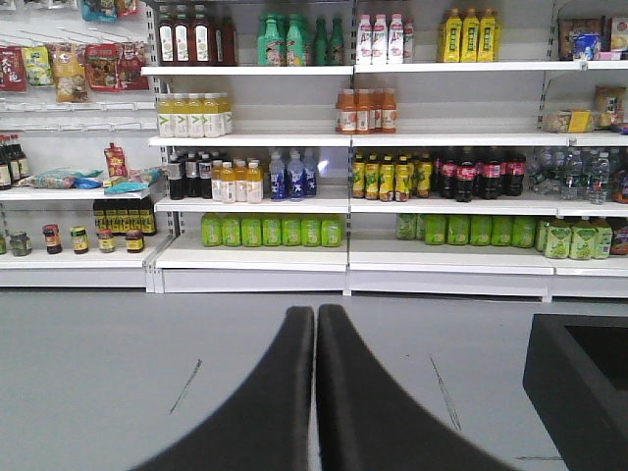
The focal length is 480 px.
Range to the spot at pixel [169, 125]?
Roughly 81.3 inches.
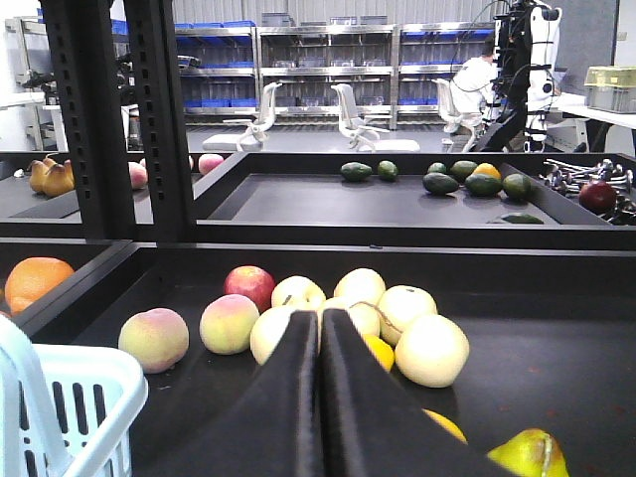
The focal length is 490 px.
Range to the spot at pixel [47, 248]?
Roughly 33.2 inches.
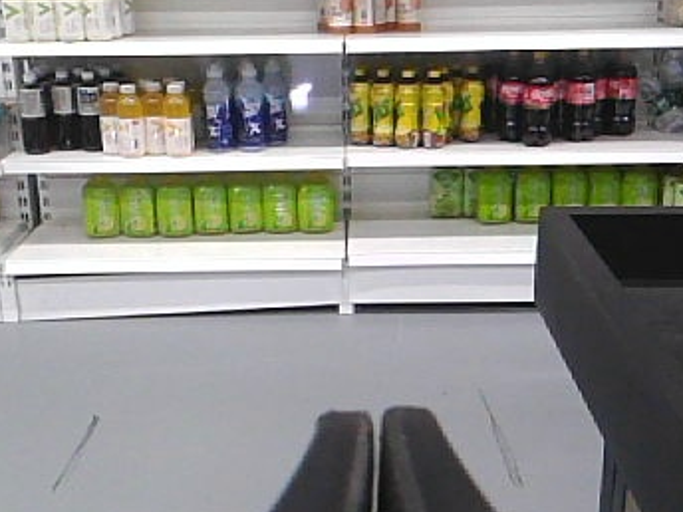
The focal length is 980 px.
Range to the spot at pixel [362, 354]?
Roughly 91.4 inches.
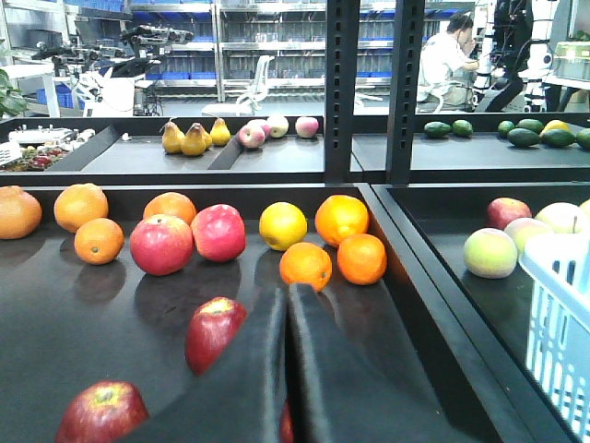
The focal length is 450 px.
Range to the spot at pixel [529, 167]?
Roughly 39.2 inches.
